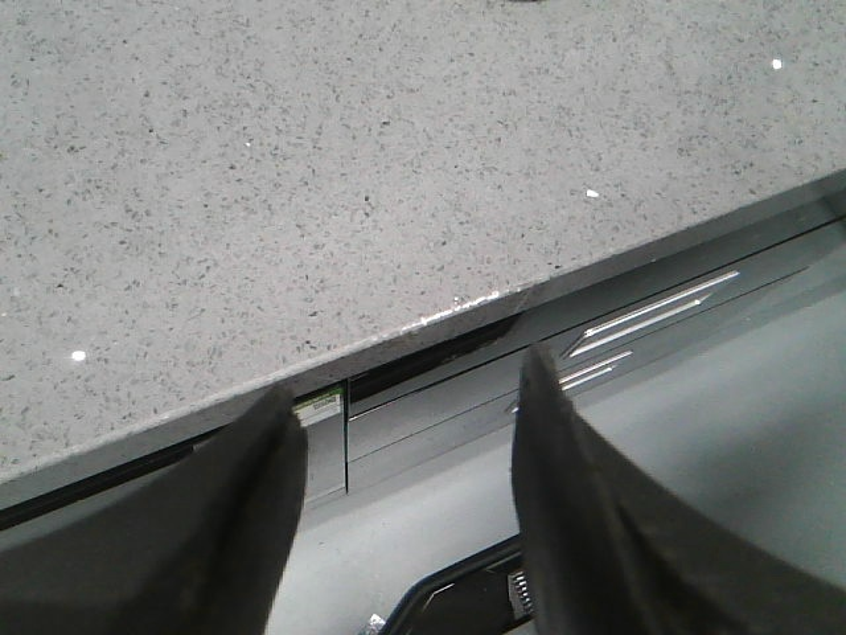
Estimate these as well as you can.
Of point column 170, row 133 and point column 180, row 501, point column 170, row 133 is lower.
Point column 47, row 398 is zero millimetres above the counter.
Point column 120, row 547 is one hundred seventy-three millimetres above the counter.
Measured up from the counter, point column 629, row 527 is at one hundred seventy-three millimetres.
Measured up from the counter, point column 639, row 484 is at one hundred sixty-seven millimetres.
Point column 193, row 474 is one hundred fifty-eight millimetres above the counter.
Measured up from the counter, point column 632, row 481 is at one hundred sixty-six millimetres.
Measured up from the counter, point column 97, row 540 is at one hundred seventy-one millimetres.
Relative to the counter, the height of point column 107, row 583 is one hundred seventy-nine millimetres.
